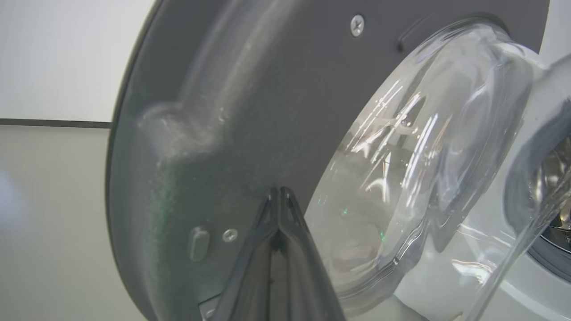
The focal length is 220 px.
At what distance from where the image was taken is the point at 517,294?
364 millimetres

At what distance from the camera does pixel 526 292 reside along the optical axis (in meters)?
0.356
